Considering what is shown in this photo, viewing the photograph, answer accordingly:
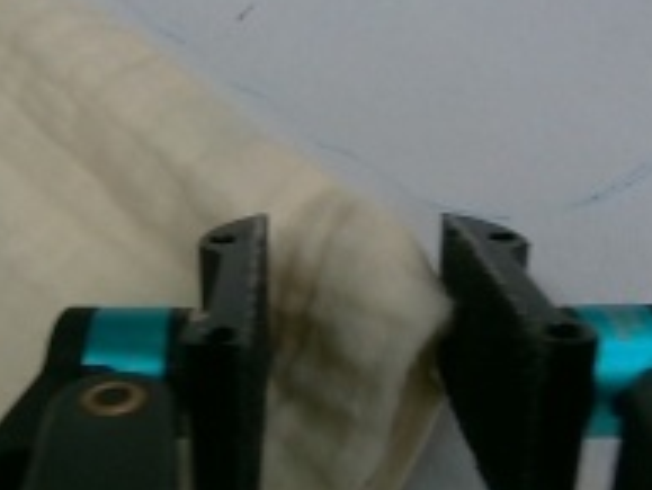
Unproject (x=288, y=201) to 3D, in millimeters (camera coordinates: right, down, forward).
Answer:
(-5, -6, 99)

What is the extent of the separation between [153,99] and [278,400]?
0.048m

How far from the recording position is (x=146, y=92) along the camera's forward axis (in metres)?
0.107

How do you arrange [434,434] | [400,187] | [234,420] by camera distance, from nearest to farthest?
[234,420] < [434,434] < [400,187]

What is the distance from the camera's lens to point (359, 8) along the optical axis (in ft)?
0.451

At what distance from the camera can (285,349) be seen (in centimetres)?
9.3

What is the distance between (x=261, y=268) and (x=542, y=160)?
6.1 centimetres

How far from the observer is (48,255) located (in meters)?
0.099

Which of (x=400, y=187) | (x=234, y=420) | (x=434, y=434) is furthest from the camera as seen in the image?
(x=400, y=187)

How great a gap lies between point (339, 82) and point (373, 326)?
0.056 metres

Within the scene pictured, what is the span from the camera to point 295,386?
0.091m

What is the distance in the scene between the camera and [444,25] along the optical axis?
13.6 cm

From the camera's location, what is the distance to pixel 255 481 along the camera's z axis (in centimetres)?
7.3

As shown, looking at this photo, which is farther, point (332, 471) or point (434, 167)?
point (434, 167)

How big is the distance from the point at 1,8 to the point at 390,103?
0.219 ft

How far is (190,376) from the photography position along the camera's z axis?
0.068 m

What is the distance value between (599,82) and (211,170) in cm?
7.2

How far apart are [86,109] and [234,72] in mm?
33

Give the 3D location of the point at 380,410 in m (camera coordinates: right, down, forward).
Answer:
(0.006, 0.020, 0.089)

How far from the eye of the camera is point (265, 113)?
5.04 inches

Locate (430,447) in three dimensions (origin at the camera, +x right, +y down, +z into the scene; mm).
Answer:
(13, 25, 91)

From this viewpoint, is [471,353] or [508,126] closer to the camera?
[471,353]
